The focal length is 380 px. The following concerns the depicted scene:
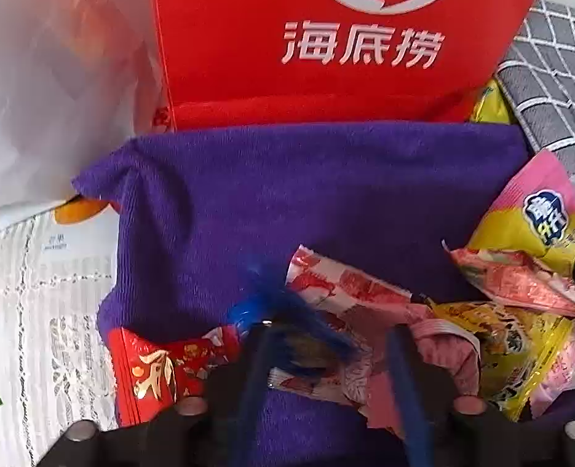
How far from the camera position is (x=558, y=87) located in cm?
25.3

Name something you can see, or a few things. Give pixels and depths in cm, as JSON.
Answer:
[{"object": "red snack packet", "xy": [164, 365], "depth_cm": 14.3}, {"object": "blurred dark blue snack packet", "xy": [293, 327], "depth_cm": 16.3}, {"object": "purple cloth", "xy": [312, 191], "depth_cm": 23.9}]

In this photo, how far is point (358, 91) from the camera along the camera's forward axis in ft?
0.732

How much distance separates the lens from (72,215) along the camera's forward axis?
22.2 centimetres

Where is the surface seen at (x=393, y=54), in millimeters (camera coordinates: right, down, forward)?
(60, -107, 199)

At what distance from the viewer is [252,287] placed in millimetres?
204

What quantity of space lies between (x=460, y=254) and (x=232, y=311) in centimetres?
12.6

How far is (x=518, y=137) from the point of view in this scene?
0.248 m

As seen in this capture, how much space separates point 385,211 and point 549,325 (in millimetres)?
125

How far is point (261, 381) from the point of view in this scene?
0.094 m

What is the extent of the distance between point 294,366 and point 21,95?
183mm

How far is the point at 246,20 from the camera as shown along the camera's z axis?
0.553 feet

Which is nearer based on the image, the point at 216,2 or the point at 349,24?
the point at 216,2

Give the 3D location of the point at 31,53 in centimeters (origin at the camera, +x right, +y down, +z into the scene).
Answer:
(-12.1, -8.2, 13.0)

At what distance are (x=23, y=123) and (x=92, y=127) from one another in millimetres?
48

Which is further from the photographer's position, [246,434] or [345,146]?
[345,146]

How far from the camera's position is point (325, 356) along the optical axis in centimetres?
16.0

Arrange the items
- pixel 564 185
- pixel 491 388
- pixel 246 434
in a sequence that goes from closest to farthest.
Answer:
pixel 246 434 → pixel 491 388 → pixel 564 185
